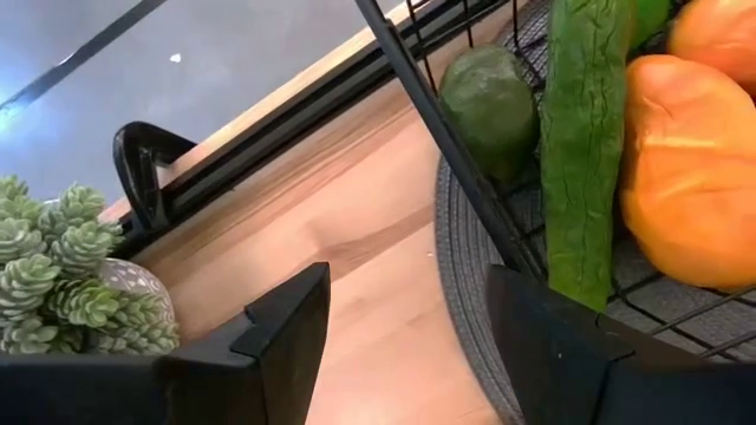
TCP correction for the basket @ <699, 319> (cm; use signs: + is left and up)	-15.5, -6.2
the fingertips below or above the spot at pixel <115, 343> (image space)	above
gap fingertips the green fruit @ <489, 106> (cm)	12.5
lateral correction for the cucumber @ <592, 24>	right
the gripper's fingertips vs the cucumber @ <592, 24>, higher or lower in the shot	lower
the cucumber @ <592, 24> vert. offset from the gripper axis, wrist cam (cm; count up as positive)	+7.7
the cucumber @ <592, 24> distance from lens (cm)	16.1
